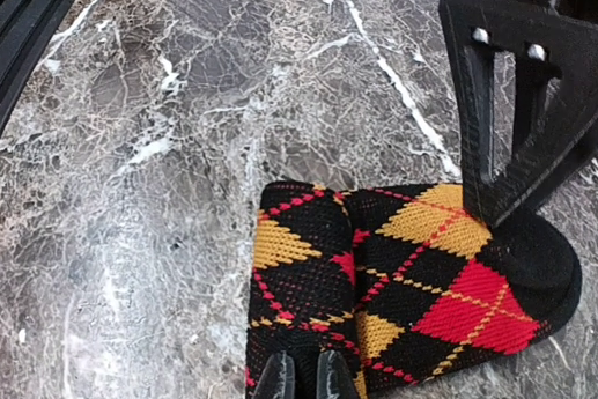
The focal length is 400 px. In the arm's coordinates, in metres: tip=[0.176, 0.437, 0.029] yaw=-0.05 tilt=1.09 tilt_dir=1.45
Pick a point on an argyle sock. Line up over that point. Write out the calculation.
Argyle sock: pixel (385, 278)
Going straight down, the gripper lands at: (305, 370)
Offset right in the image ~ 0.028 m
Offset up in the image ~ 0.032 m
Image right, in the arm's axes = (cos(yaw), sin(yaw)) = (cos(-0.05), sin(-0.05)) = (0.999, -0.050)
Image up, in the arm's axes = (-sin(yaw), cos(yaw)) = (0.050, 0.999)
Move = offset right * image right + offset up * image up = 0.028 * (0.999, -0.050) + 0.032 * (0.050, 0.999) = (0.030, 0.031) m
Goal = tip + move = (0.176, 0.437) + (0.030, 0.031) = (0.206, 0.468) m
Distance to move = sqrt(0.030**2 + 0.031**2) = 0.043 m
Lined up to begin with (within 0.02 m)? 0.043 >= 0.02, so no
